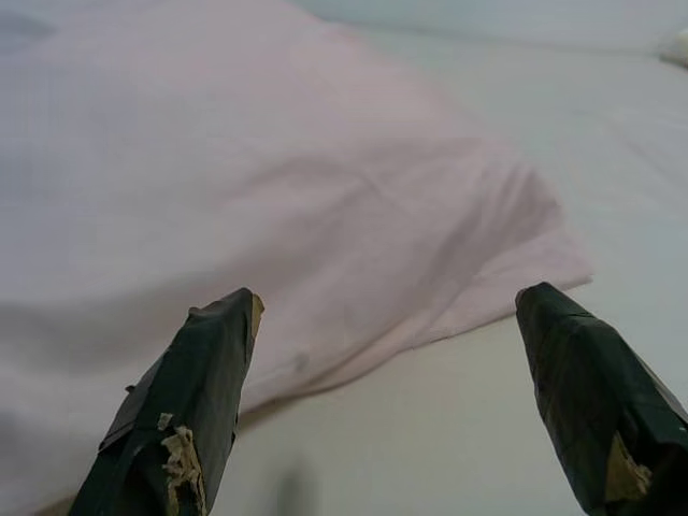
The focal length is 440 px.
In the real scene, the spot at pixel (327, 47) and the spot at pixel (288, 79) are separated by 54 millimetres, point to point.
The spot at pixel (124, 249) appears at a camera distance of 148 millimetres.
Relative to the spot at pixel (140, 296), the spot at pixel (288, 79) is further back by 64 millimetres.
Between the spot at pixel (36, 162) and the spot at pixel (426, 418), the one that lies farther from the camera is the spot at pixel (426, 418).
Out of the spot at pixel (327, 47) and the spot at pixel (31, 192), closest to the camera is the spot at pixel (31, 192).
